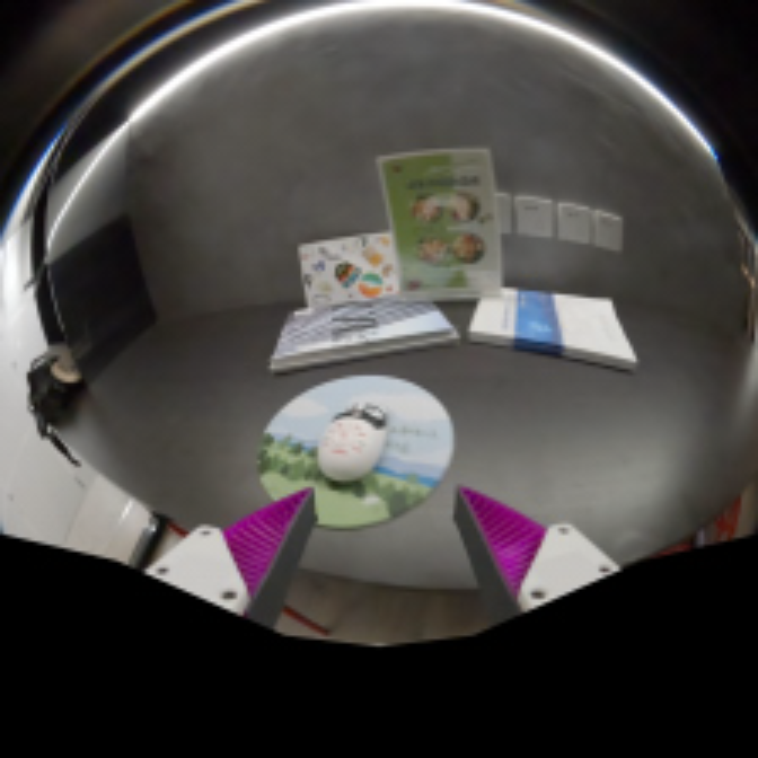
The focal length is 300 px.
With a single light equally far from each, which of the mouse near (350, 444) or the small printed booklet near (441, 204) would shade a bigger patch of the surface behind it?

the small printed booklet

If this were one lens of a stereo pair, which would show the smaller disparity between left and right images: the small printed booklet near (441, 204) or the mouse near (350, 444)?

the small printed booklet

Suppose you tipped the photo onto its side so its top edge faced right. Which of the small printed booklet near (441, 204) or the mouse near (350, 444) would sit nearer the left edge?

the mouse

